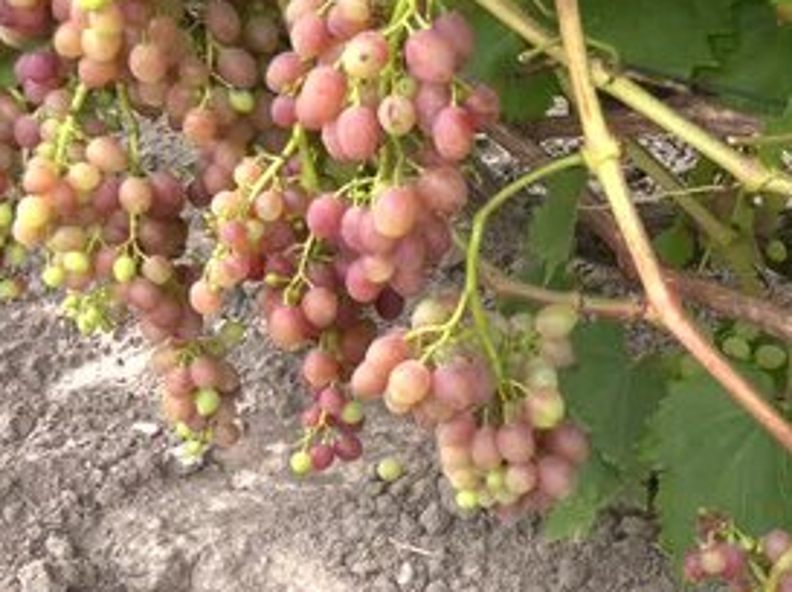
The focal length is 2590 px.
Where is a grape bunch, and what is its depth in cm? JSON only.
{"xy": [483, 399], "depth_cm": 119.1}
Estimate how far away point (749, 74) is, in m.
1.437
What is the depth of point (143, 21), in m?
1.264
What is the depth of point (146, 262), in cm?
135.8
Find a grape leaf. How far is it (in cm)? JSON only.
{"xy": [747, 454], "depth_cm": 138.3}
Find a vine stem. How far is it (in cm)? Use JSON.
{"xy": [752, 166], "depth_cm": 117.5}
